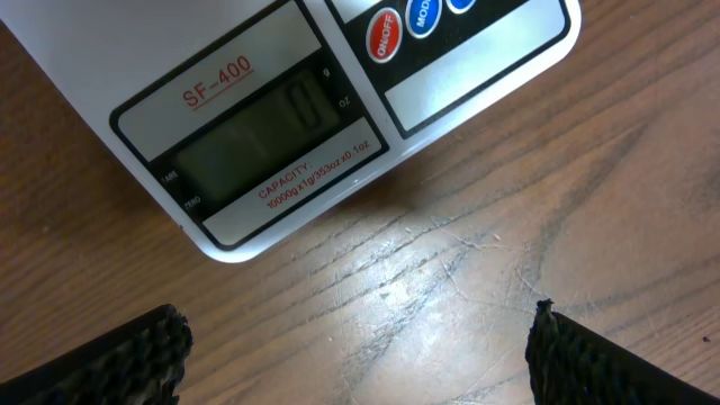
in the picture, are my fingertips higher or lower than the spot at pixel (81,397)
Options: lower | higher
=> higher
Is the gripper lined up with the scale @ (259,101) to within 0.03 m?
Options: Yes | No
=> No
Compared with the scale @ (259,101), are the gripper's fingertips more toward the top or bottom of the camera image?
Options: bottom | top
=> bottom
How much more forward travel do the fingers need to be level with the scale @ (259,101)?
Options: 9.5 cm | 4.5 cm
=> 4.5 cm
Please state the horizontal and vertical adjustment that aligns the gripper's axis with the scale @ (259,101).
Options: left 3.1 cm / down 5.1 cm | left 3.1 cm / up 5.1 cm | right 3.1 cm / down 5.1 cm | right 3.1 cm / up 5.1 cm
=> left 3.1 cm / up 5.1 cm
